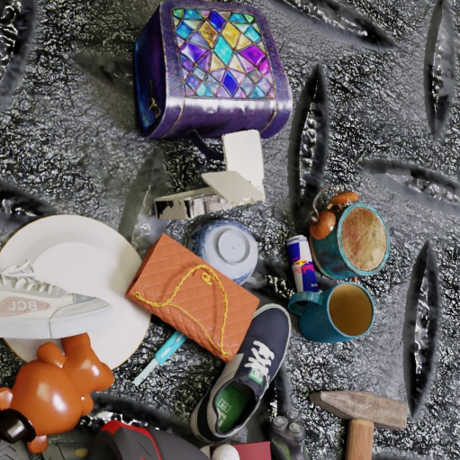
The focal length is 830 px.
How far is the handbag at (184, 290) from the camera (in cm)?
116.0
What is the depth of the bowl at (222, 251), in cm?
122.2
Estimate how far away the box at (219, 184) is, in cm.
114.6
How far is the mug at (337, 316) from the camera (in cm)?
123.5
